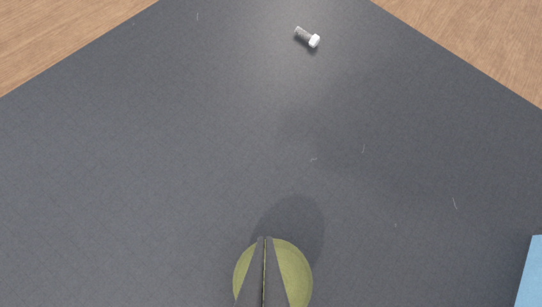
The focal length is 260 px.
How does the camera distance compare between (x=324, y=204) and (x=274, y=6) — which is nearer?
(x=324, y=204)

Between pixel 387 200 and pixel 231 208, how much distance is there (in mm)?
149

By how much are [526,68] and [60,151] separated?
197.0cm

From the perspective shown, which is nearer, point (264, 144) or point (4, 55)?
point (264, 144)

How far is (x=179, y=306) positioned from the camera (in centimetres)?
19.8

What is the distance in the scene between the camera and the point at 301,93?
28.8cm

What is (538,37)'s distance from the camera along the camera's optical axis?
1501 millimetres

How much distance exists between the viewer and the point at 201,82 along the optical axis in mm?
275

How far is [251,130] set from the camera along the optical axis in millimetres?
262

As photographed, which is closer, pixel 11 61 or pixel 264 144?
pixel 264 144

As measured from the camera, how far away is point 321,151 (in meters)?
0.264

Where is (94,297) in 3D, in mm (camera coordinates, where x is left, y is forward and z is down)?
(130, 193, 105)

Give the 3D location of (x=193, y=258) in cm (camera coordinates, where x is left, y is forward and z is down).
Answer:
(6.2, 21.1, 8.5)

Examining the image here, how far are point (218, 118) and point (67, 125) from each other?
0.136m

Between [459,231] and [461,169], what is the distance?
0.218ft

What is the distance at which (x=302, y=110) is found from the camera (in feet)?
0.917

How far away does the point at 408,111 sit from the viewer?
0.978ft
